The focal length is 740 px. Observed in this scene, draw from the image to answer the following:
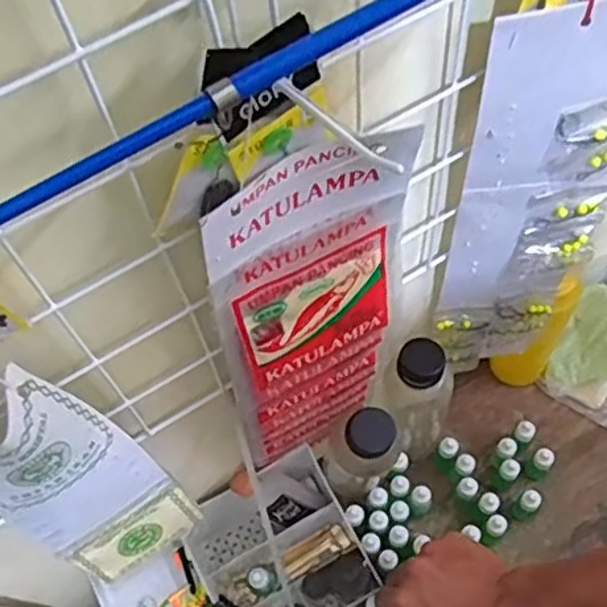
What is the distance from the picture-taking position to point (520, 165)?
1.516ft

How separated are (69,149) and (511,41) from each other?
22.0 centimetres

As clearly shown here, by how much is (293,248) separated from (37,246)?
0.13 metres

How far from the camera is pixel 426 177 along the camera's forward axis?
47.0cm

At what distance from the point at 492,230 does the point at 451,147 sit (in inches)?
3.26

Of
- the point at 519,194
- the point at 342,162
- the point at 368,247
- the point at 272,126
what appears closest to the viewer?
the point at 272,126

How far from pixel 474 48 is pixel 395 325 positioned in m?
0.28

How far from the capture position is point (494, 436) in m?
0.80

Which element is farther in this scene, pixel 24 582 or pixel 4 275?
pixel 24 582

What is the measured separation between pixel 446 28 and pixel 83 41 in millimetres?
191

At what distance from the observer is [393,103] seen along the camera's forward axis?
419mm

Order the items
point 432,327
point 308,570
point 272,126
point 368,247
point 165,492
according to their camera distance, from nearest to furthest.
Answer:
point 272,126
point 368,247
point 165,492
point 432,327
point 308,570

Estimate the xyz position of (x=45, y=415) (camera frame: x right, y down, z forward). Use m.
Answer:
(-0.130, 0.057, 0.377)

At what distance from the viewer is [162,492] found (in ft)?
1.82

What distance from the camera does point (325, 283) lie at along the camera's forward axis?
436mm

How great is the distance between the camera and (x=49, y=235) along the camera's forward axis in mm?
341

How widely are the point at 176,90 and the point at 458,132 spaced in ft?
0.70

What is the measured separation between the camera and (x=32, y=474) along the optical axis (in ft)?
1.27

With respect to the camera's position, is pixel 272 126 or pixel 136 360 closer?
pixel 272 126

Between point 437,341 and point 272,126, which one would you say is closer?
point 272,126

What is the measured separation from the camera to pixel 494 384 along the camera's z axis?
2.629 ft

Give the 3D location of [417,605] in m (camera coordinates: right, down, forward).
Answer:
(0.087, 0.231, 0.547)

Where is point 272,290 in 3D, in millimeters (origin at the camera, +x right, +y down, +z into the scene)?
(-17, -6, 420)
